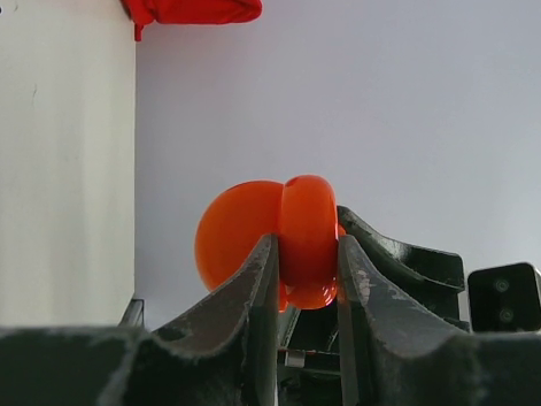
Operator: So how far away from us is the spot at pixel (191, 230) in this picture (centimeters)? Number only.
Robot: 80.9
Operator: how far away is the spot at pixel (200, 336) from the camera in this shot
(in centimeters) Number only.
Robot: 7.3
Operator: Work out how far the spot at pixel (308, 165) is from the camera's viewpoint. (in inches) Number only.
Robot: 31.5
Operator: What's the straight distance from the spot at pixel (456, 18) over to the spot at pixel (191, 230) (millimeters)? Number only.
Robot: 608
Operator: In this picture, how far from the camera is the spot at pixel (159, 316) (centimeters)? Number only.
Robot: 84.9
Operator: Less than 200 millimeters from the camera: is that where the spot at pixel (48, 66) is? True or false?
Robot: false
